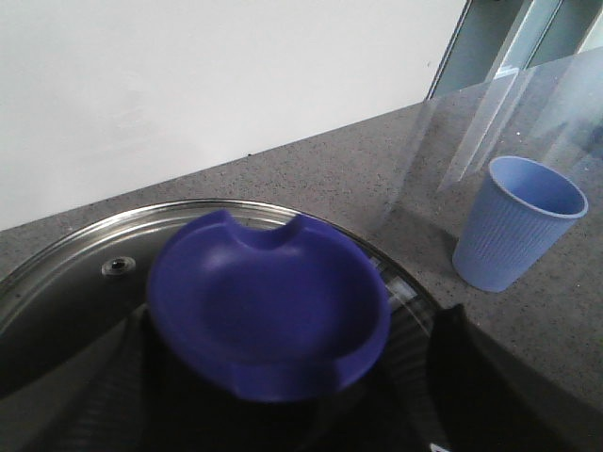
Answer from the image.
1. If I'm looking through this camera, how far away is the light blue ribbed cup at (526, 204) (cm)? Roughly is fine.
35 cm
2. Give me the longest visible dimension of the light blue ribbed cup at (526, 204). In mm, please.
116 mm
